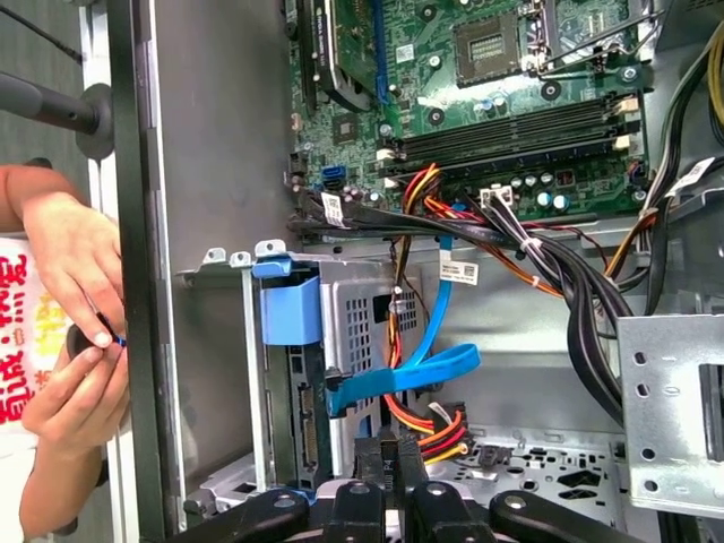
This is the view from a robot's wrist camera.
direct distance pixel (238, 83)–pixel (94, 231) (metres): 0.255
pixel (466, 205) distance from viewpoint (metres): 0.260
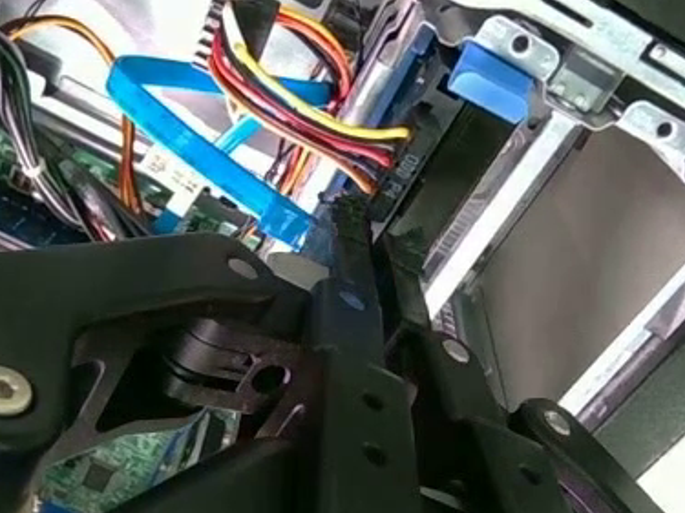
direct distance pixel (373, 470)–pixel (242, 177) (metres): 0.110
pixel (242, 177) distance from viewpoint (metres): 0.176
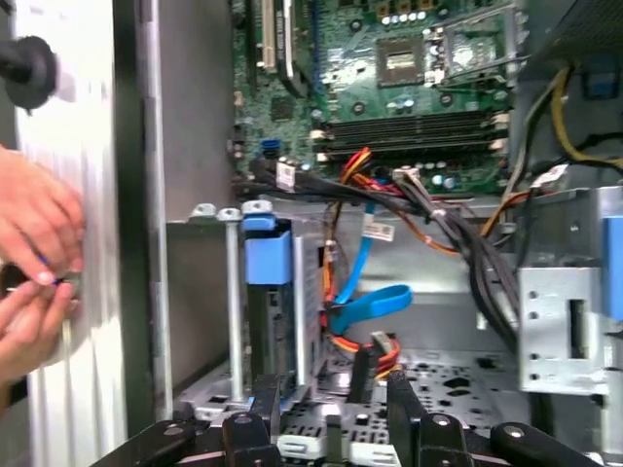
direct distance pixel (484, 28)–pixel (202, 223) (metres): 0.276
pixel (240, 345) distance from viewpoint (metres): 0.230
